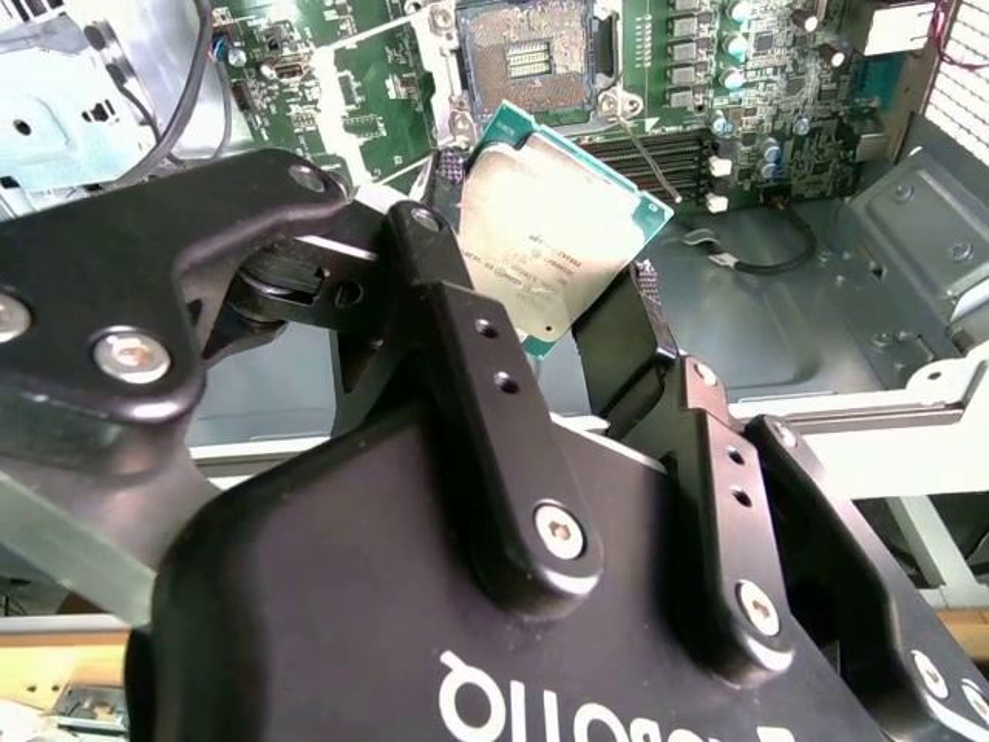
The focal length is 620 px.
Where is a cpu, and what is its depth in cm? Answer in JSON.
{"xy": [543, 231], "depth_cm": 14.8}
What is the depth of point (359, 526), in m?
0.07
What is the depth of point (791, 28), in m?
0.27
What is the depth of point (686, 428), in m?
0.11
